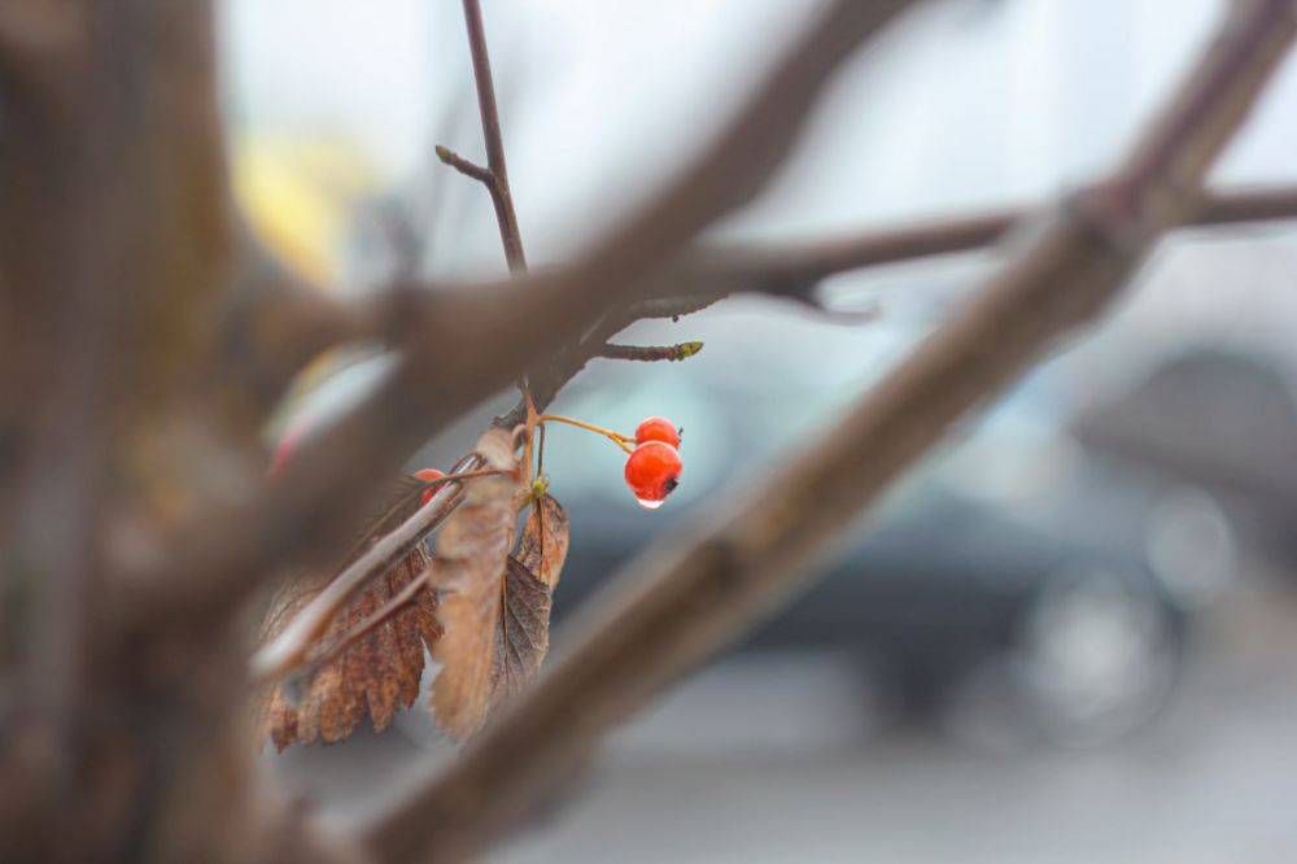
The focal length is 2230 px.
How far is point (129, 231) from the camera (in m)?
0.267
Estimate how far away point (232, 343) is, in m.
0.283
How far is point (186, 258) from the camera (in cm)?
27.5
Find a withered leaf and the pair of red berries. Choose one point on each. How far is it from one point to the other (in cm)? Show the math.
Withered leaf: at (474, 588), depth ≈ 32.0 cm
Pair of red berries: at (654, 462), depth ≈ 37.9 cm
Gap in the image plane ≈ 3.1 cm
Depth gap = 37.9 - 32.0 = 5.9 cm
Distance = √(gap in the image plane² + depth gap²) = √(3.1² + 5.9²) = 6.7 cm
